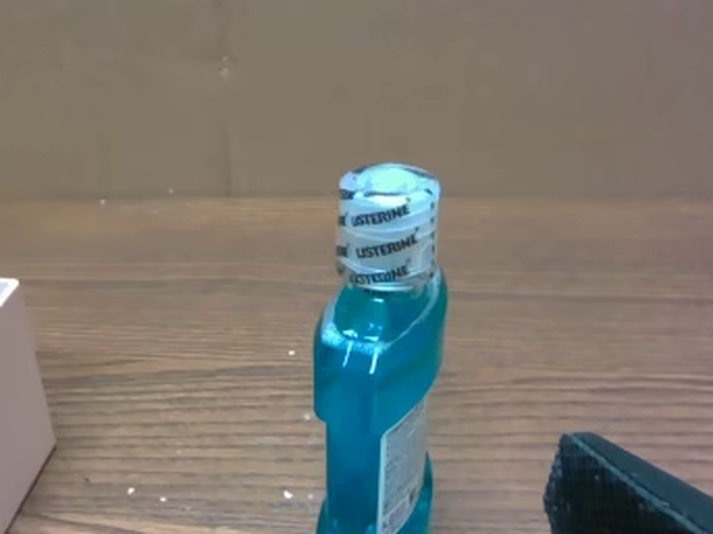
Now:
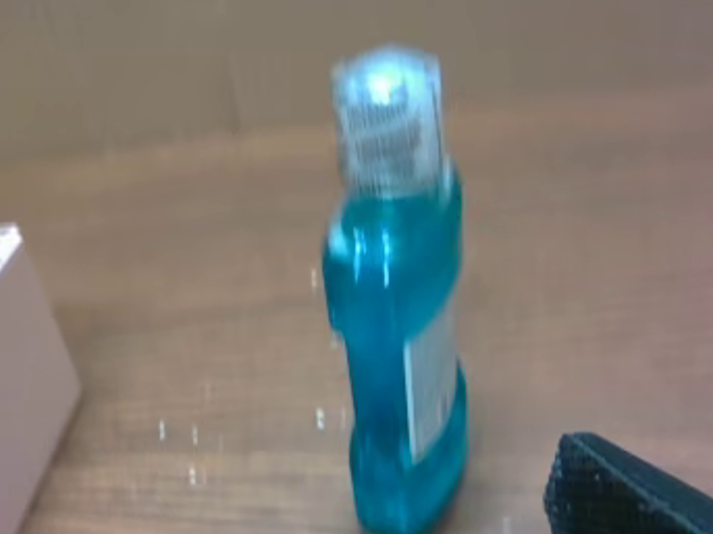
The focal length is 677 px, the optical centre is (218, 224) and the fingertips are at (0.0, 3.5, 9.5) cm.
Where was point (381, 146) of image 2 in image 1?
[379, 244]
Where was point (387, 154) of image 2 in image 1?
[384, 252]
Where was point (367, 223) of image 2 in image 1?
[358, 312]
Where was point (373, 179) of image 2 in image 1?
[368, 273]
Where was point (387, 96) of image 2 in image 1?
[389, 199]
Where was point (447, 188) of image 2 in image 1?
[436, 287]
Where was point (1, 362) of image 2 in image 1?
out of view
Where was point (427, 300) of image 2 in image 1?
[408, 390]
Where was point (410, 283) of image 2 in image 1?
[395, 373]
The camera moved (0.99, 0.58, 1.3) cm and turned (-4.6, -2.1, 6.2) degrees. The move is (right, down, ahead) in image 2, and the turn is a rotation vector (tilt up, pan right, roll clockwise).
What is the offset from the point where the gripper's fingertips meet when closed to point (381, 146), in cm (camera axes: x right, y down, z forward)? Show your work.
Same point in image 1: (379, 244)
Lens distortion: small
Without the rotation = (379, 244) rotated by (4.6, 2.1, -6.2) degrees = (404, 171)
Parallax in y = 171 − 146 = 25 px
Pixels from centre = 171 − 224 = -53 px
Depth = (focal length × move down − pixels from centre × move ahead) / parallax = (677 × 0.58 − (-53) × 1.3) / 25 = (392.66 − (-68.9)) / 25 = 461.56 / 25 = 18.5 cm
Right of the camera = (x − centre x) × depth / focal length = (381 − 218) × 18.5 / 677 = 4.5 cm
Down from the camera = (y − centre y) × depth / focal length = (146 − 224) × 18.5 / 677 = -2.1 cm
Offset = (right, down, depth) − fingertips = (4.5, -2.1, 18.5) − (0.0, 3.5, 9.5) = (4.5, -5.6, 9.0) cm
Between the fingers? no
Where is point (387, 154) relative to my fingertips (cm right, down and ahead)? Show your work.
Same point in image 1: (384, 252)
Lens distortion: small
Without the rotation = (384, 252) rotated by (4.6, 2.1, -6.2) degrees = (410, 178)
Parallax in y = 178 − 154 = 24 px
Pixels from centre = 178 − 224 = -46 px
Depth = (focal length × move down − pixels from centre × move ahead) / parallax = (677 × 0.58 − (-46) × 1.3) / 24 = (392.66 − (-59.8)) / 24 = 452.46 / 24 = 18.9 cm
Right of the camera = (x − centre x) × depth / focal length = (387 − 218) × 18.9 / 677 = 4.7 cm
Down from the camera = (y − centre y) × depth / focal length = (154 − 224) × 18.9 / 677 = -2.0 cm
Offset = (right, down, depth) − fingertips = (4.7, -2.0, 18.9) − (0.0, 3.5, 9.5) = (4.7, -5.5, 9.4) cm
Between the fingers? no
